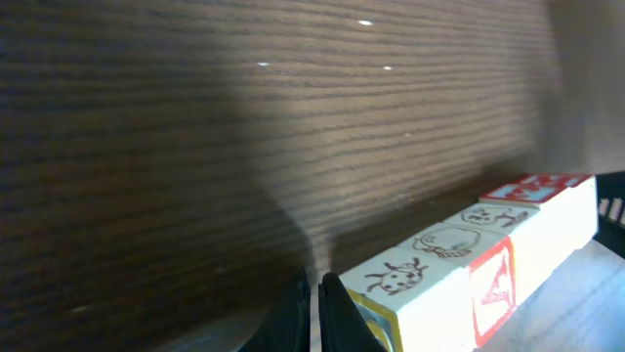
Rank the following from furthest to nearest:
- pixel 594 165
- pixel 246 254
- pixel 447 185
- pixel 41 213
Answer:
pixel 594 165, pixel 447 185, pixel 246 254, pixel 41 213

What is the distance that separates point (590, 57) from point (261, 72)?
0.925 ft

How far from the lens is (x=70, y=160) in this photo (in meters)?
0.067

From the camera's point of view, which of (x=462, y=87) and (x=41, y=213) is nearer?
(x=41, y=213)

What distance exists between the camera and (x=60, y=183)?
0.066 meters

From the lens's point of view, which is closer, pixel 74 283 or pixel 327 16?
pixel 74 283

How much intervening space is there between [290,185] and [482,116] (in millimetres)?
115

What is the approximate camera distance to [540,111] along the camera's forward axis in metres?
0.197

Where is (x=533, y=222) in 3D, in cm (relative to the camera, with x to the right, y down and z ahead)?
(8.6, 1.8, 12.4)

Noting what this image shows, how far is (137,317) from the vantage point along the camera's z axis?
75 mm

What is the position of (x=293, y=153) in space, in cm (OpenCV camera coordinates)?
(-0.7, -0.7, 9.8)

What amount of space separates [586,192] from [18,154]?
214mm

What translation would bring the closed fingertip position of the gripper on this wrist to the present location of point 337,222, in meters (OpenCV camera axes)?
(0.009, -0.018, 0.013)

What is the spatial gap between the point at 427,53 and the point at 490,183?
7.8cm

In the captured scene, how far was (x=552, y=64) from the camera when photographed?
20.4 centimetres

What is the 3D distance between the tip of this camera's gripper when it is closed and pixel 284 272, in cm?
1.0

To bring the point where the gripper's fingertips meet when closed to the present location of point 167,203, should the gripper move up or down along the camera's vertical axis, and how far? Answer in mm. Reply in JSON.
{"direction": "up", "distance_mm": 27}

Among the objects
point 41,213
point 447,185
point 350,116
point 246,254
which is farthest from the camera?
point 447,185

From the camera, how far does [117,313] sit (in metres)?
0.073

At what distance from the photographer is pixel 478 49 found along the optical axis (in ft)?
0.509

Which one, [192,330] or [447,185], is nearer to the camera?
[192,330]

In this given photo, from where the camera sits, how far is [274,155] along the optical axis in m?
0.095

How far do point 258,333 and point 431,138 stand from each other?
107 millimetres

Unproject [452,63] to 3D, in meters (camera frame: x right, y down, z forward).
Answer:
(0.063, -0.052, 0.143)

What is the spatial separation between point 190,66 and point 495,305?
12.1 cm

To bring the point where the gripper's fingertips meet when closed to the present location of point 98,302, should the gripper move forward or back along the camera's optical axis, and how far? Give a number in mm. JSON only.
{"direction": "back", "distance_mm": 25}

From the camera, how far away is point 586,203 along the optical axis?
0.508ft
